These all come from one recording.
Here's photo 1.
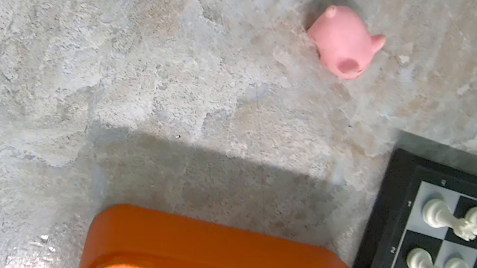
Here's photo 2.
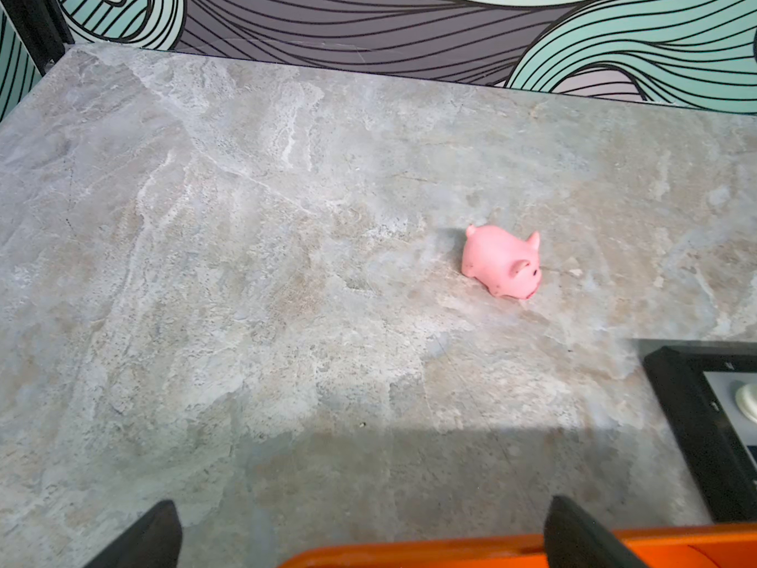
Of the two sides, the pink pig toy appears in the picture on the right.
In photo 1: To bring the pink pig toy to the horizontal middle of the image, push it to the left.
